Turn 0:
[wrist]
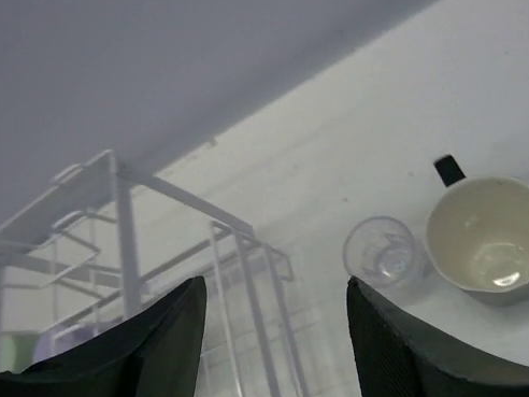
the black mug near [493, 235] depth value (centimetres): 33.3
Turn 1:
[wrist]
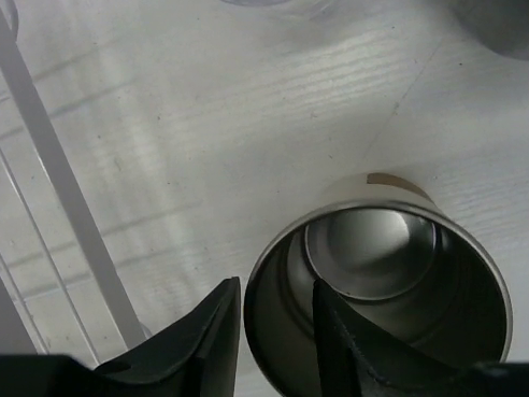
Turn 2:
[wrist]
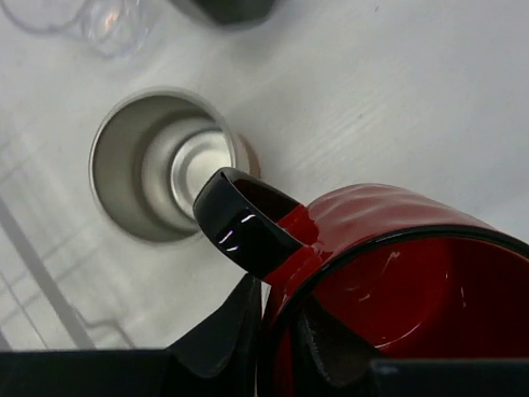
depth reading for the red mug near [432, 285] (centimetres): 16.0
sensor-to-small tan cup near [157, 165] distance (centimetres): 27.1
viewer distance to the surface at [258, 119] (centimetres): 28.1
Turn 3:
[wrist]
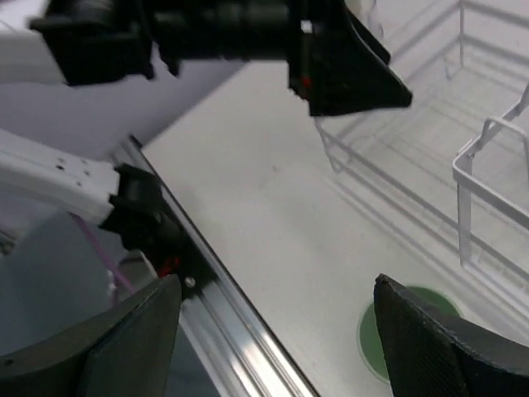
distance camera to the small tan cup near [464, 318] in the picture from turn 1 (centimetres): 14.6
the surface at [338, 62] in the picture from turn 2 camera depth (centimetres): 27.1
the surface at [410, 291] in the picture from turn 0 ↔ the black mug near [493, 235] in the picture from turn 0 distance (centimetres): 9.5
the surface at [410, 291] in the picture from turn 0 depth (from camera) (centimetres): 39.2
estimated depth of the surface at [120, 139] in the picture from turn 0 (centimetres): 64.1
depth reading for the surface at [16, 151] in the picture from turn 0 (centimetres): 62.2
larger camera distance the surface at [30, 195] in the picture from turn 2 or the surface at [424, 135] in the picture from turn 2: surface at [30, 195] in the picture from turn 2
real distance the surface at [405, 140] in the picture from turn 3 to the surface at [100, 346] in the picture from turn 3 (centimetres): 56.9
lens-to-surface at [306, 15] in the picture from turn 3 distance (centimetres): 31.8
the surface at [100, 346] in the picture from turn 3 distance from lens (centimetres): 8.4
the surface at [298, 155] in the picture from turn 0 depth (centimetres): 52.5
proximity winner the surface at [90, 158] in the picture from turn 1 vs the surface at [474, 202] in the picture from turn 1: surface at [474, 202] in the picture from turn 1
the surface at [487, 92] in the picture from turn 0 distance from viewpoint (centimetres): 42.2
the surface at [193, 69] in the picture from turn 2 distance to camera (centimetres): 29.0
